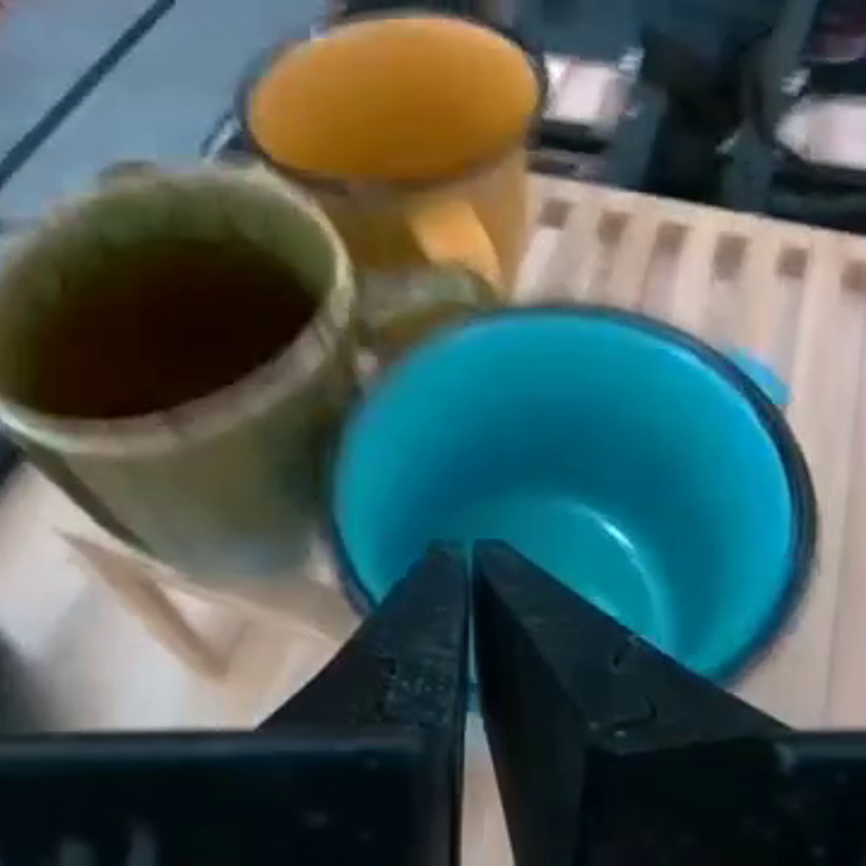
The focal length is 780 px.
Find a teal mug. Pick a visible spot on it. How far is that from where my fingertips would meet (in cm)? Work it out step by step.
Where the fingertips would meet: pixel (466, 575), depth ~ 11.0 cm
Teal mug: pixel (566, 434), depth ~ 23.3 cm
Forward = object depth - fingertip depth = 23.3 - 11.0 = 12.3 cm
Right of the fingertips ~ 4.1 cm
Down from the fingertips ~ -2.1 cm
Straight-line distance = sqrt(forward**2 + right**2 + down**2) = sqrt(12.3**2 + 4.1**2 + (-2.1)**2) = 13.1 cm
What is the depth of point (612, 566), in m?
0.23
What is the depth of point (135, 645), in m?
0.45
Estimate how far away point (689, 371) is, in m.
0.21
